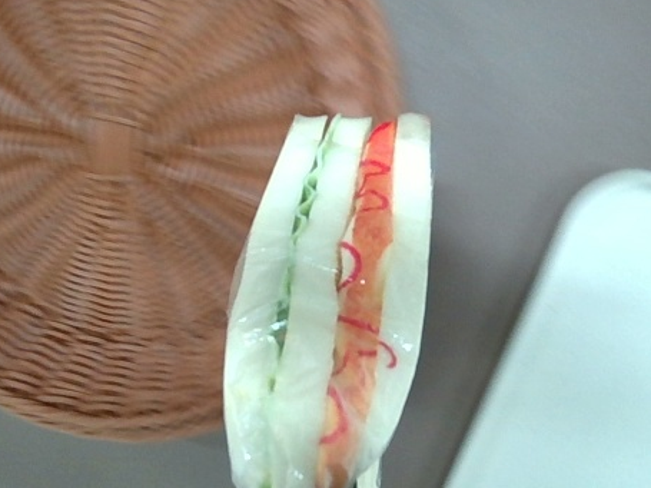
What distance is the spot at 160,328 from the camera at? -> About 0.318 m from the camera.
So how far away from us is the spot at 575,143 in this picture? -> Roughly 0.278 m.
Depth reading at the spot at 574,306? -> Depth: 0.289 m.
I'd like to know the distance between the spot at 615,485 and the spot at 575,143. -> It comes to 0.196 m.
